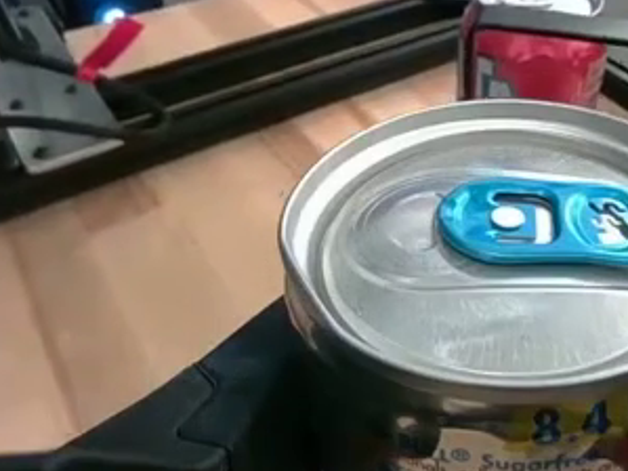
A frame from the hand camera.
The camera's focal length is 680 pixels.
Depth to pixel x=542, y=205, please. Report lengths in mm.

Maybe 82 millimetres.

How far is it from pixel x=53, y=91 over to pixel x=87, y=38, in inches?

Estimated: 4.4 inches.

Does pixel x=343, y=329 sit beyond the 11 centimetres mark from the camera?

no

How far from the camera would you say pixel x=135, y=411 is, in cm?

Roughly 7.1 centimetres.

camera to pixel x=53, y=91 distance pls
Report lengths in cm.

About 42.8 centimetres.

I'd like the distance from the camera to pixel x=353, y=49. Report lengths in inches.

Maybe 18.4 inches.

